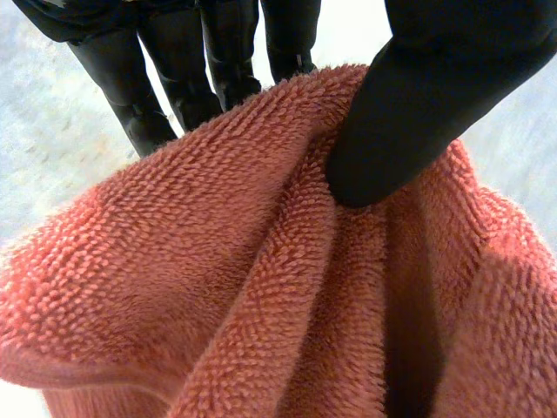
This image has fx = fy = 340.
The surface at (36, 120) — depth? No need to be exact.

Approximately 25 inches.

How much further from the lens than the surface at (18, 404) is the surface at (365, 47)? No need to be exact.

10 inches behind.

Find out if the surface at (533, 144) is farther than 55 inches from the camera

no

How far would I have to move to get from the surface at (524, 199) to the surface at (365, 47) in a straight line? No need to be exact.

Roughly 18 inches.

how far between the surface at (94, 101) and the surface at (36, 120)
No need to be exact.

approx 4 inches

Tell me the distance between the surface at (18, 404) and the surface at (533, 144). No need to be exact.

I'd say 39 inches.

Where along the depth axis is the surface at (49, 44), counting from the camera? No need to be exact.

27 inches.

